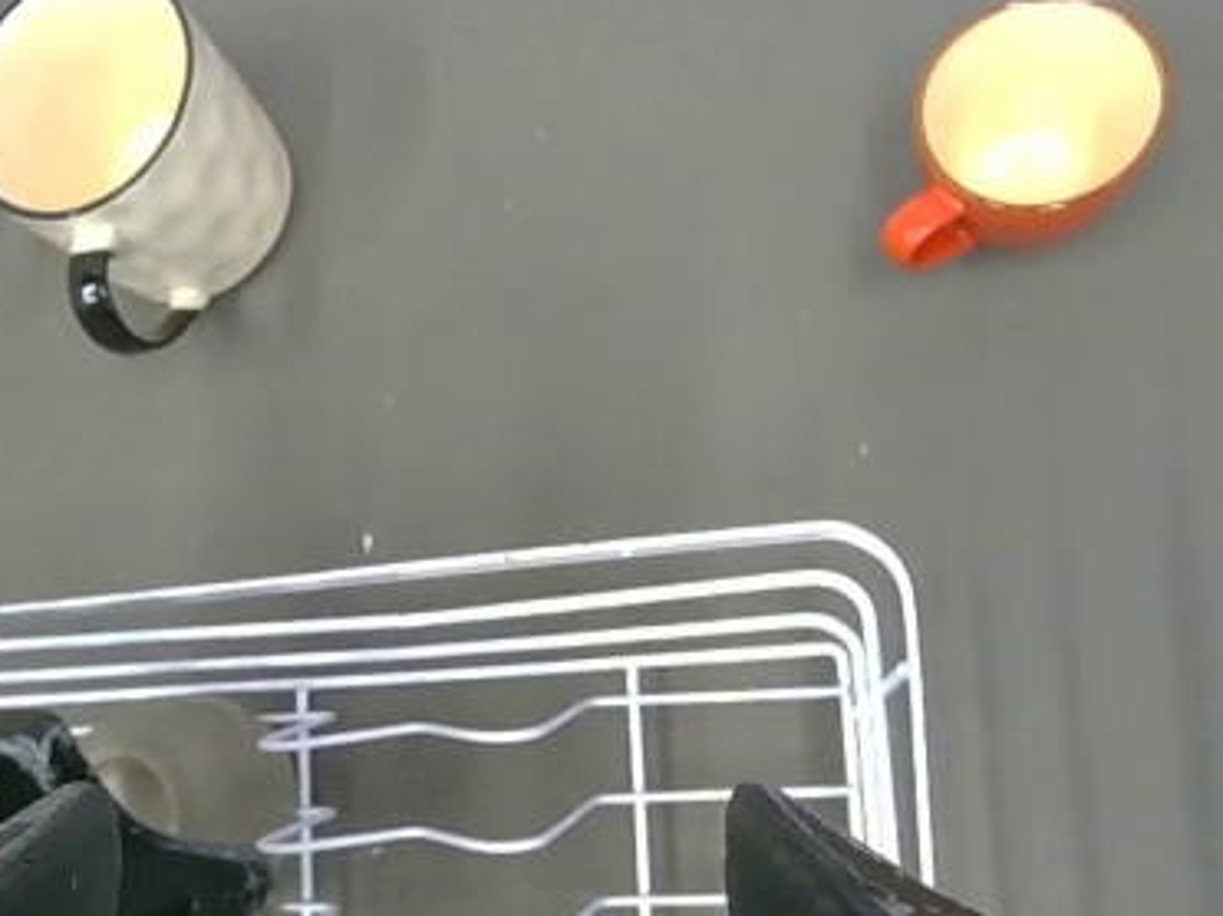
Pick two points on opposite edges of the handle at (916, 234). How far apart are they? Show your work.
Real size ≈ 2.4 cm
Edges: (884, 251), (964, 211)
Size in pixels = sqrt((964 - 884)^2 + (251 - 211)^2) = 89 px
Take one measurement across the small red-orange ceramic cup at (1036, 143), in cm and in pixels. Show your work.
Real size ≈ 6.0 cm
Edges: (917, 112), (1137, 170)
Size in pixels = sqrt((1137 - 917)^2 + (170 - 112)^2) = 228 px
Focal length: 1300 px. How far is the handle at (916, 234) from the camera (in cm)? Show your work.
Depth = focal length * real size / size in pixels = 1300 * 2.4 / 89 = 35.1 cm
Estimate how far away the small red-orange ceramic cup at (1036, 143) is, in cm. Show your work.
Depth = focal length * real size / size in pixels = 1300 * 6.0 / 228 = 34.2 cm
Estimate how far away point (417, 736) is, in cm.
43.7
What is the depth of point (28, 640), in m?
0.491
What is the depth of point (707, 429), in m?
0.422
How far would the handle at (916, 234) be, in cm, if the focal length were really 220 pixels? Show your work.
Depth = focal length * real size / size in pixels = 220 * 2.4 / 89 = 5.9 cm
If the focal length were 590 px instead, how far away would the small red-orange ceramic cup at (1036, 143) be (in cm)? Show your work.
Depth = focal length * real size / size in pixels = 590 * 6.0 / 228 = 15.5 cm
